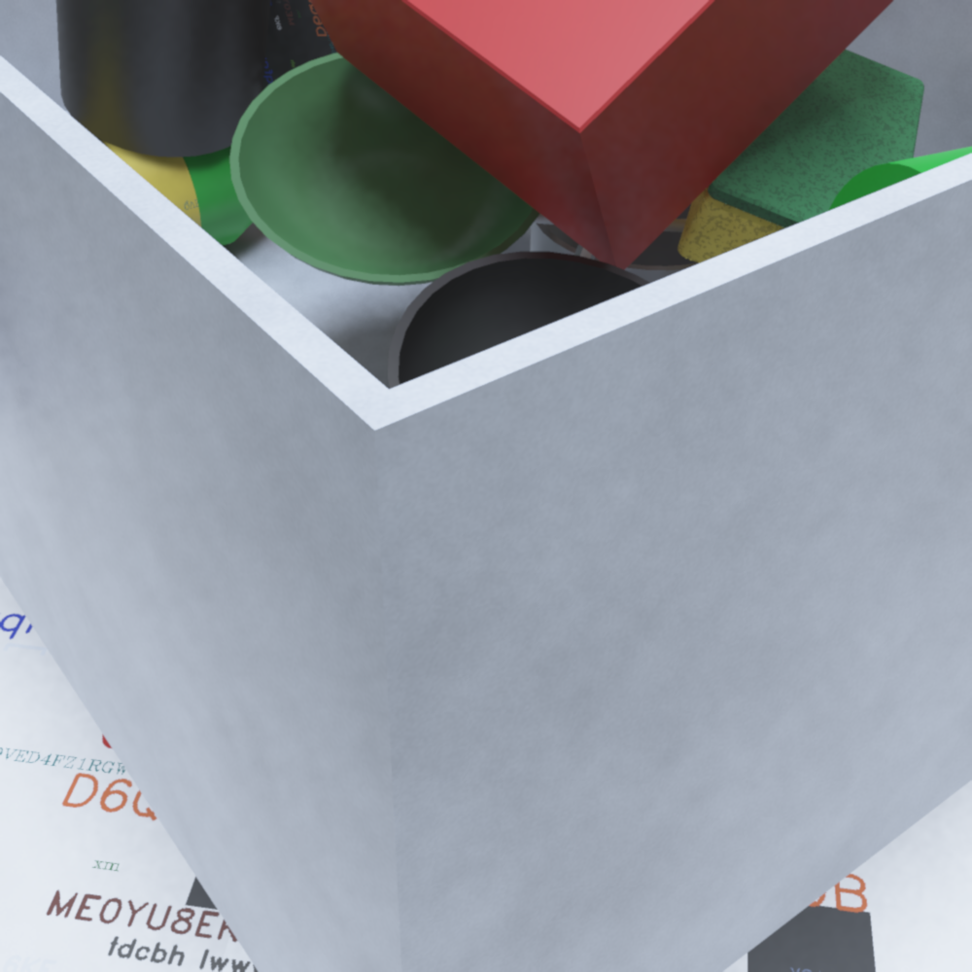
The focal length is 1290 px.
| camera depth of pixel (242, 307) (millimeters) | 168 |
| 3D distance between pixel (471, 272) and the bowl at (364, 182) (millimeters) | 99 |
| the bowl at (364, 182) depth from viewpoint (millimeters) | 470 |
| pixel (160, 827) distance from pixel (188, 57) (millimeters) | 309 |
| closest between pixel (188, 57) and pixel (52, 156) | pixel (52, 156) |
